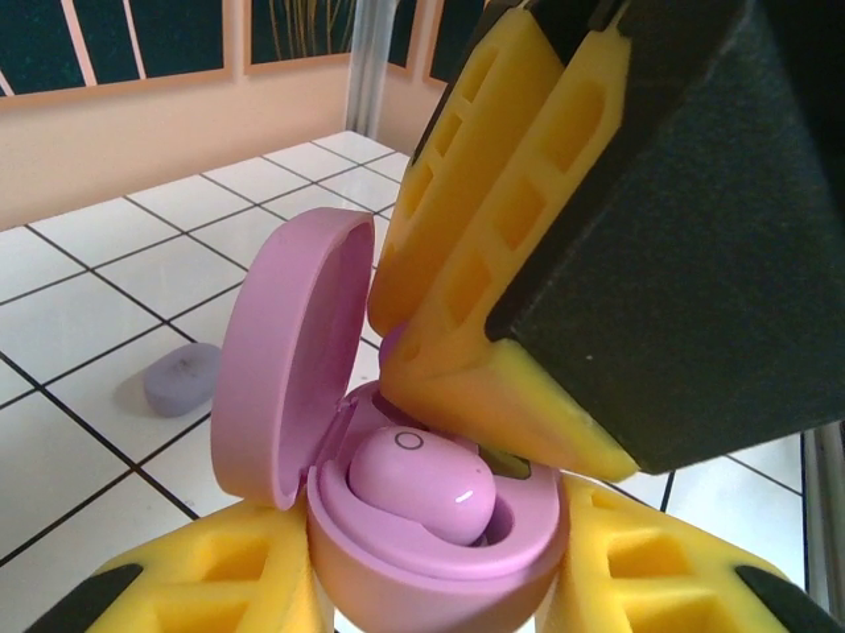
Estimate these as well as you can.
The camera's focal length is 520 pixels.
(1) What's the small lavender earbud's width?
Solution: About 1.2 centimeters
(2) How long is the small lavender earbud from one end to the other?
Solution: About 2.0 centimeters
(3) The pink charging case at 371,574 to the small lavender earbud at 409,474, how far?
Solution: About 1.3 centimeters
